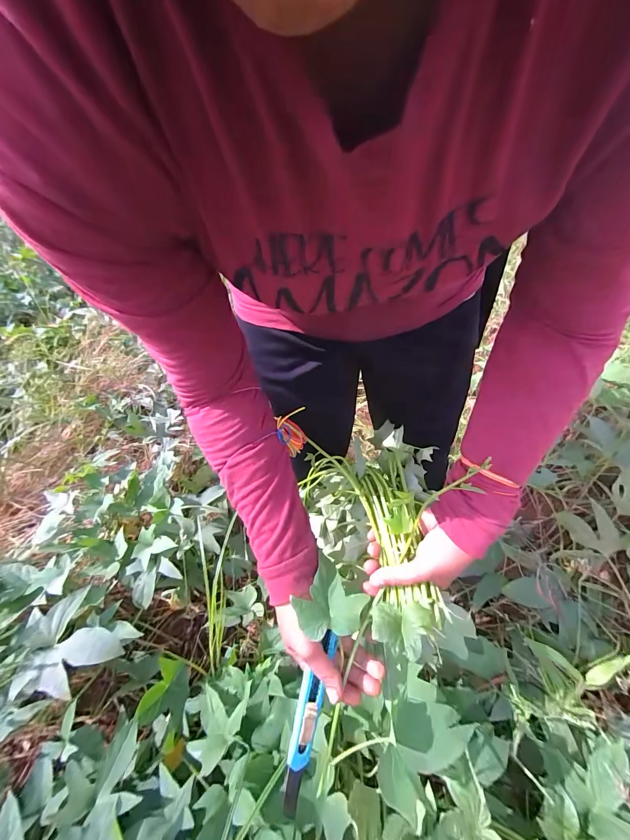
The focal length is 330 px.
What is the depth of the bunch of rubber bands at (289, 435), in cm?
42.4
